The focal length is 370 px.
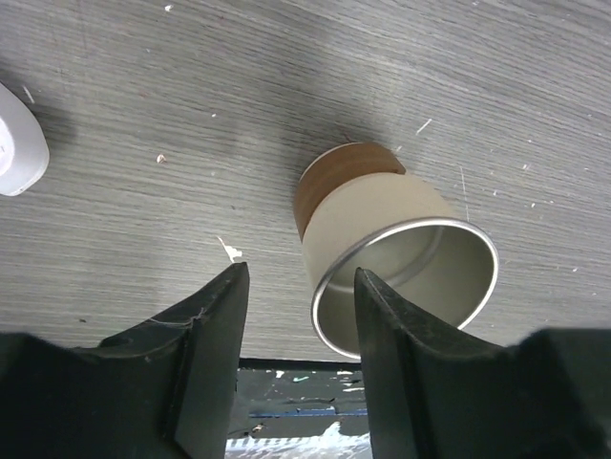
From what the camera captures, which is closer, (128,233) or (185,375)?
(185,375)

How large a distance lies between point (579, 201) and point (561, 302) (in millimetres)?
112

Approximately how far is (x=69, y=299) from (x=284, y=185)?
0.484 feet

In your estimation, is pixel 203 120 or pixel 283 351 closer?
pixel 203 120

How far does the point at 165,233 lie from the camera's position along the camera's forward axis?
20.7cm

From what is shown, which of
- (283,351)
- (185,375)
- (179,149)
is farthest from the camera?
(283,351)

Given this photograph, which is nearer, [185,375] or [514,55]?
[185,375]

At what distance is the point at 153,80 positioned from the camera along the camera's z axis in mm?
161

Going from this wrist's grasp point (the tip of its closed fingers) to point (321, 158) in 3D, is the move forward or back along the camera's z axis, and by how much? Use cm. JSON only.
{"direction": "forward", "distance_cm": 4.0}

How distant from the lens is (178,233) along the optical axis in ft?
0.686

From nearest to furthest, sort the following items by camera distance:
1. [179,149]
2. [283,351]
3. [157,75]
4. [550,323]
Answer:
[157,75] → [179,149] → [283,351] → [550,323]

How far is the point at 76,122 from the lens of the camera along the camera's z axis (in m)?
0.165

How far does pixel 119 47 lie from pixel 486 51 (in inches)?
6.56

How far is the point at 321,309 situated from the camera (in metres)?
0.150

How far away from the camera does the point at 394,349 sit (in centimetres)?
8.3

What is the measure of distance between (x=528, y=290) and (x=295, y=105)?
0.245 meters

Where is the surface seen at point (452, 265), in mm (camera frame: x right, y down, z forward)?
(69, 16, 175)

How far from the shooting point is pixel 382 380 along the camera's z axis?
0.095 m

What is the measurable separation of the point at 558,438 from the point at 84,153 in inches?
7.75

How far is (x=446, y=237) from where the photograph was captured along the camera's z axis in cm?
17.8

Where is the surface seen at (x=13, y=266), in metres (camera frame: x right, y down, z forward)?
(-0.160, 0.019, 0.202)

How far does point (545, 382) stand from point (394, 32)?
0.167m

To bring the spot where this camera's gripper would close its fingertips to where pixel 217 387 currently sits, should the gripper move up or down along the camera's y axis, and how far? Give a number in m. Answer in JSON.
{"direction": "down", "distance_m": 0.024}

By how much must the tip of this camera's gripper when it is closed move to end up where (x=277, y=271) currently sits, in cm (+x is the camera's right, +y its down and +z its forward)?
(-1.6, 0.8, 8.9)

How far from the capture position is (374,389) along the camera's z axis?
105 mm

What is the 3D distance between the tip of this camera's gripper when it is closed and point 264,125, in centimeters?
7.7

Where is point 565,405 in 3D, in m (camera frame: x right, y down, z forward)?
(0.025, 0.016, 0.035)
